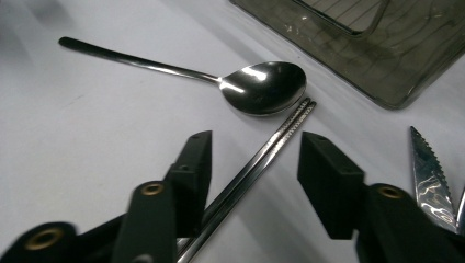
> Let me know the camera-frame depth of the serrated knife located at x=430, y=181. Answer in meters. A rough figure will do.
Roughly 0.11 m.
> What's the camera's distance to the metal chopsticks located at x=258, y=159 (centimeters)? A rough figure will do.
Roughly 13 cm.
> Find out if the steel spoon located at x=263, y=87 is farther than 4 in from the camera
Yes.
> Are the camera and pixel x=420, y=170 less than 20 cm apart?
Yes.
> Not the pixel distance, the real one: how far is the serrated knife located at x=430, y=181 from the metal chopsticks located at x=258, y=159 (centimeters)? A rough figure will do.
Roughly 8 cm.
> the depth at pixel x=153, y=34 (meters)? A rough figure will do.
Roughly 0.18 m.
